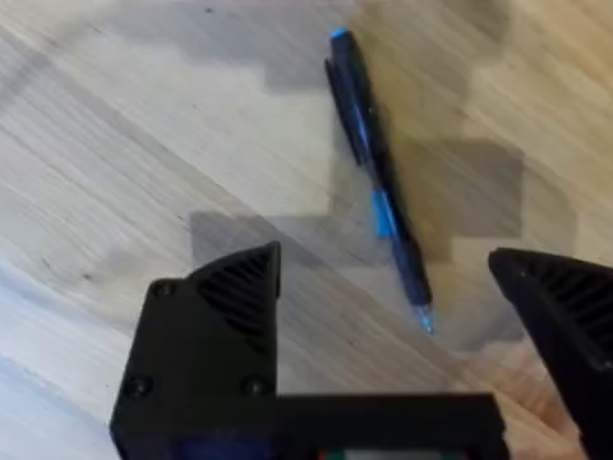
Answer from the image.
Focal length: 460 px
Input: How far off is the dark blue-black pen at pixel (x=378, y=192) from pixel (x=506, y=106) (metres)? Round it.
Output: They're about 0.07 metres apart.
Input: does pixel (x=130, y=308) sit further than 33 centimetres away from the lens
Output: No
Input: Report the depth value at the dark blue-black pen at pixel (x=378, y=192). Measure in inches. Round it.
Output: That's 8 inches.
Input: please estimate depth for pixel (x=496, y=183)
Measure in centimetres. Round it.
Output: Pixel (x=496, y=183) sits about 22 centimetres away.
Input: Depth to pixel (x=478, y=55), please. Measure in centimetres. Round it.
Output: Its depth is about 21 centimetres.
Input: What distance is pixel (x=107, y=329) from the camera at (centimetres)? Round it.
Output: It's 23 centimetres away.
